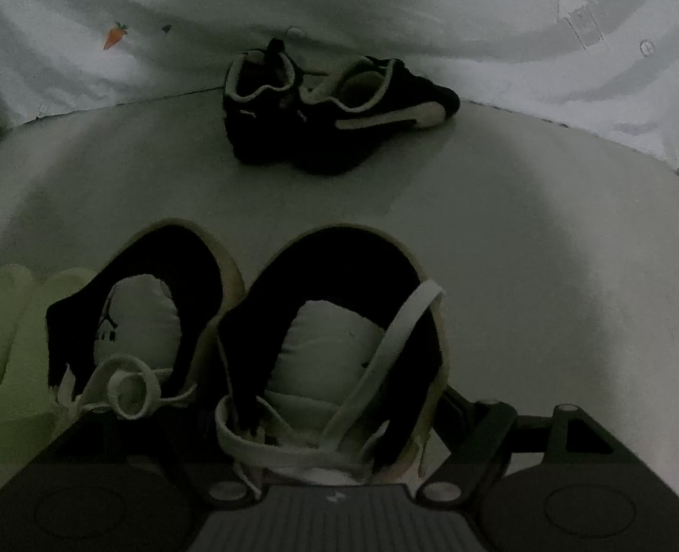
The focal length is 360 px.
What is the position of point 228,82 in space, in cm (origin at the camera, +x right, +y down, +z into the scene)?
(-11.3, -20.0, 32.2)

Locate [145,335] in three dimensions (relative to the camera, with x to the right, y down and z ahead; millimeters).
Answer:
(-75, 22, 125)

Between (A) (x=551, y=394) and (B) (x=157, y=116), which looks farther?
(B) (x=157, y=116)

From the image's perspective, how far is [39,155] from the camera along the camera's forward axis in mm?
430

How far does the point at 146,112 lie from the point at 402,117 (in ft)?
1.30

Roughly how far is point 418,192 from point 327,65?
0.29m

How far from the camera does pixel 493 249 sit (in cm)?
27.8

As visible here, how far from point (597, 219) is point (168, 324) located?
15.61 inches

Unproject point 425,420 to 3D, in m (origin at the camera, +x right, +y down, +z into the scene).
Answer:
(0.026, 0.042, 0.099)

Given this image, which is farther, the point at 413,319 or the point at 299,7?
the point at 299,7

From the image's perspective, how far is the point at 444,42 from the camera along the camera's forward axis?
16.21 inches

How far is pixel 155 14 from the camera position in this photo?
15.45 inches

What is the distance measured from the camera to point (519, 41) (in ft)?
1.25

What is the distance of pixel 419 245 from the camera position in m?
0.28

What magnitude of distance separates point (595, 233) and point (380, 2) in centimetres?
38.6

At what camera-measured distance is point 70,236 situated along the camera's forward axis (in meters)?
0.29

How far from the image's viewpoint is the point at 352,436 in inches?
4.09

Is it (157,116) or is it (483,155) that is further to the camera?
(157,116)

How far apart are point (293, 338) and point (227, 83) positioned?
0.31 meters

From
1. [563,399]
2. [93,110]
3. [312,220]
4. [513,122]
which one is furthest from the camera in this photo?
[93,110]

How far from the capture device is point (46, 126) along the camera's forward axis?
20.16 inches

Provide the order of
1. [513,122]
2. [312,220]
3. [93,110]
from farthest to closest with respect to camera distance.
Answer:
1. [93,110]
2. [513,122]
3. [312,220]

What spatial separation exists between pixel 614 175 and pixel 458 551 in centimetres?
52.4
